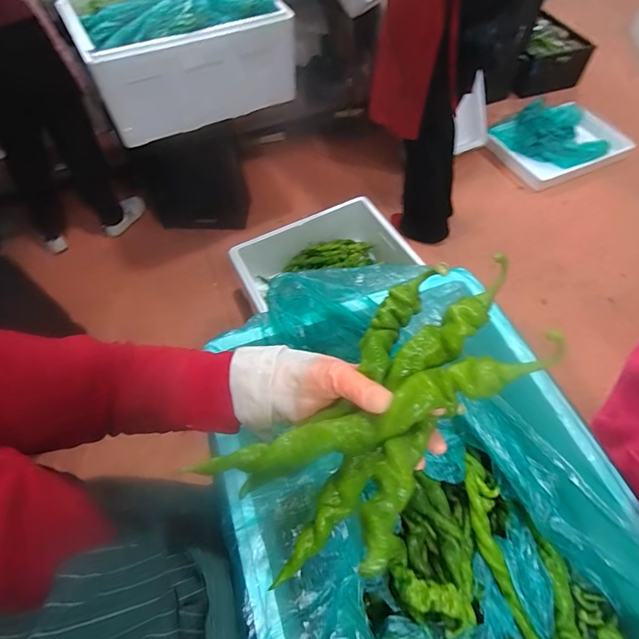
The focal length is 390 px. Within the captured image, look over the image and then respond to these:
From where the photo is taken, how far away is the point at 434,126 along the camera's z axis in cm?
180.3

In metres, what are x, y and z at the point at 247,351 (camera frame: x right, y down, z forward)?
(-0.071, 0.031, 0.383)

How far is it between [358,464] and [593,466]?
0.331 m

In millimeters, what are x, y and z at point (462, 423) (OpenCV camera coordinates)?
(213, 154, 576)

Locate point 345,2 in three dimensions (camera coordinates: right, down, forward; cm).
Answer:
(7.4, -91.0, 111.5)

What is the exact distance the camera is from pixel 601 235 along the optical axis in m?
1.970

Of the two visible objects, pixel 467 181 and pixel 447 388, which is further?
pixel 467 181

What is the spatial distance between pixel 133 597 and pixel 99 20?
1.443 metres

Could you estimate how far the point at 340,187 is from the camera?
1.916m

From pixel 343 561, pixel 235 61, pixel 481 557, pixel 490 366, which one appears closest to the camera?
pixel 490 366

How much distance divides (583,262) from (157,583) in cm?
205.8

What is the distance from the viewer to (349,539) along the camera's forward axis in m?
0.452

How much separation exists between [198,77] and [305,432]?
3.946 feet

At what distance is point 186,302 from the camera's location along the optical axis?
1.782m

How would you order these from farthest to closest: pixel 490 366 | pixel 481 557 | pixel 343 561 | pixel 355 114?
pixel 355 114 > pixel 481 557 > pixel 343 561 > pixel 490 366

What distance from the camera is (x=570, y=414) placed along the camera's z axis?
0.505 metres

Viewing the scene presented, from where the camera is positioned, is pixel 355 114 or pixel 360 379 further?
pixel 355 114

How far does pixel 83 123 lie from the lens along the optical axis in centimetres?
170.0

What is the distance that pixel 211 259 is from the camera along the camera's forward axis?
1.746 m

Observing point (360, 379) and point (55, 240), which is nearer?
point (360, 379)

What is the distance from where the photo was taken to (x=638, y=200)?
1995 millimetres

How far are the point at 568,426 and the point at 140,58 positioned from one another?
131.6cm

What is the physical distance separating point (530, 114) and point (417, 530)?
2366 mm
